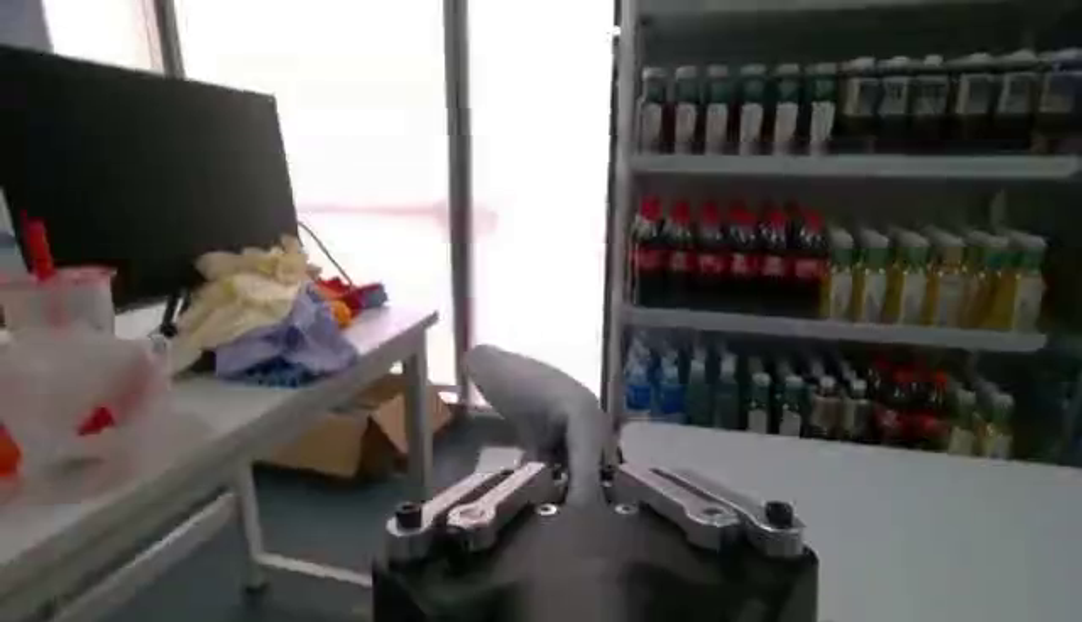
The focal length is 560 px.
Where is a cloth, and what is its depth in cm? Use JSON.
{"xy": [245, 296], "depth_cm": 78.2}
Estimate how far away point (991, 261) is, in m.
1.169
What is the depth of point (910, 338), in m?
1.218
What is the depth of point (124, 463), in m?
0.520
